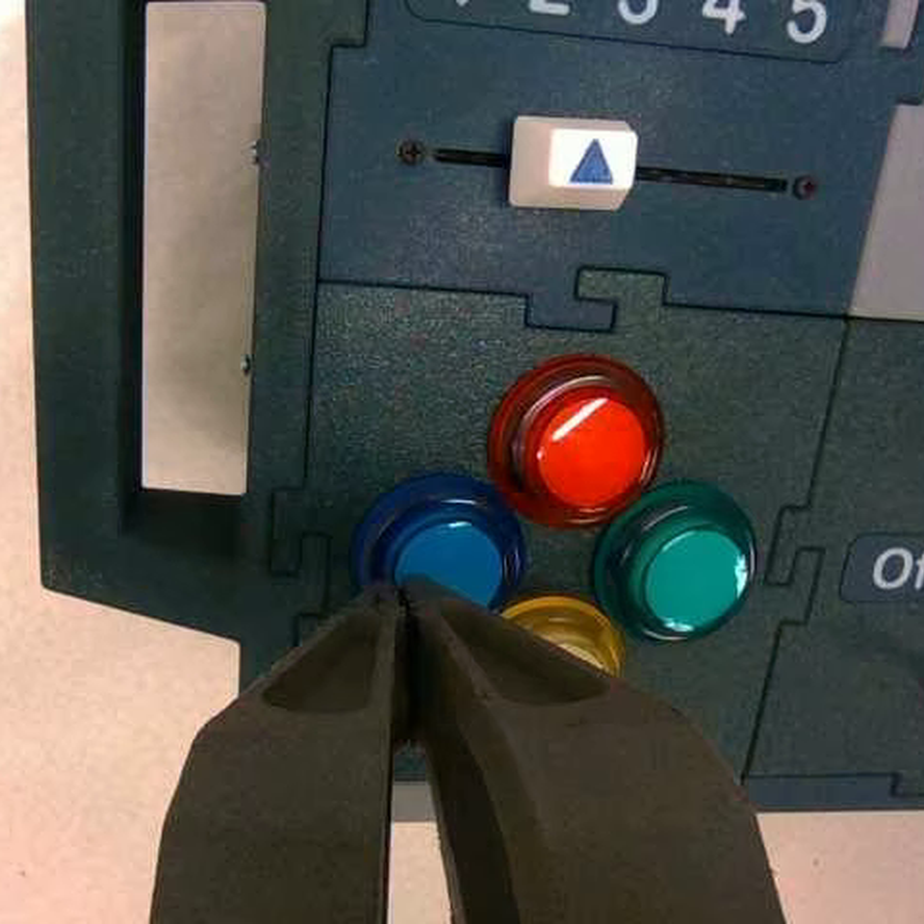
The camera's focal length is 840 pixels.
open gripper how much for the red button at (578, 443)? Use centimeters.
It measures about 3.2 cm.
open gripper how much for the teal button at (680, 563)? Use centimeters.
It measures about 3.1 cm.
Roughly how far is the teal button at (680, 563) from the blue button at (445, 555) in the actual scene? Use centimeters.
4.6 cm
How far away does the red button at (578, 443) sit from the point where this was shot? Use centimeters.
It's 14.8 cm away.
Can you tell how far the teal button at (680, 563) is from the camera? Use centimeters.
The teal button at (680, 563) sits about 15.6 cm away.
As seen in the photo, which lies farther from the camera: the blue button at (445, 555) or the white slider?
The blue button, it's more distant.
